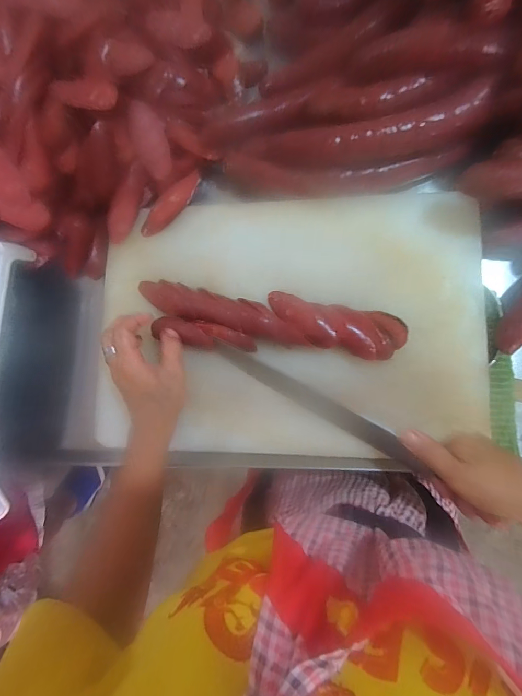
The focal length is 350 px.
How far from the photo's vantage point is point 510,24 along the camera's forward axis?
0.310 m

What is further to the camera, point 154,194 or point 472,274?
point 154,194

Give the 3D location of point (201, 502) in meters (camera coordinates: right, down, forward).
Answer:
(-0.210, 0.555, 1.261)

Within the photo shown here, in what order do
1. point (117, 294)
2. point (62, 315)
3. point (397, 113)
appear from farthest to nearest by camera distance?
1. point (62, 315)
2. point (117, 294)
3. point (397, 113)

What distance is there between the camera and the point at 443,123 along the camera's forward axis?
354 millimetres

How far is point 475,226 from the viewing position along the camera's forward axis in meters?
0.379

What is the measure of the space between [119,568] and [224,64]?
59.3 cm

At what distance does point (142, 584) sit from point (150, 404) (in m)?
0.175

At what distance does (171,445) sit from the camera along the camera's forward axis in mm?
383

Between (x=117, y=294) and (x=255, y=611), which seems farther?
(x=117, y=294)

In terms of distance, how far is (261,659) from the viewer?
17.5 centimetres

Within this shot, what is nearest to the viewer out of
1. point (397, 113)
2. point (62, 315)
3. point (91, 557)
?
point (91, 557)

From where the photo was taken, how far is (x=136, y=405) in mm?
349

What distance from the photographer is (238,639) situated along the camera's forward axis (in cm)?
18.4

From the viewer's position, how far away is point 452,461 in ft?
0.966

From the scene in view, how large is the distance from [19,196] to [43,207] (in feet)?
0.082

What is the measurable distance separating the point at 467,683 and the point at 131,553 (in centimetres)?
28.9

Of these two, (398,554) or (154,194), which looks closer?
(398,554)

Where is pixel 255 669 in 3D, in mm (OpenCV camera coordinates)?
(-2, 155, 170)

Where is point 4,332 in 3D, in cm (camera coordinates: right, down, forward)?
(-33.0, -2.0, 45.8)

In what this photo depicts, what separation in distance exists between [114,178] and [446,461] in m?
0.469

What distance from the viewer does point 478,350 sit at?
14.35 inches

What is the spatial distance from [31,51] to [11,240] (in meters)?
0.204
